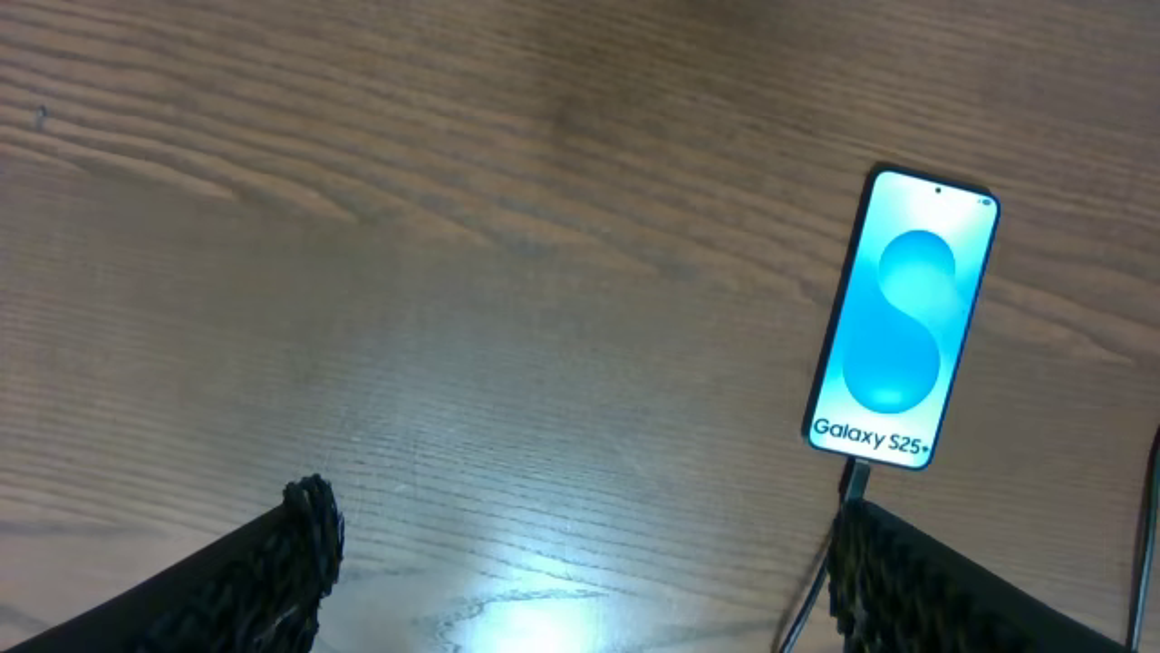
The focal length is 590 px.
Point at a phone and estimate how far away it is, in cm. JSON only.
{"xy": [928, 216], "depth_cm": 31.6}
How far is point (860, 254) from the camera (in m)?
0.32
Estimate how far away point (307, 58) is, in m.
0.29
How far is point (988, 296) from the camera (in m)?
0.33
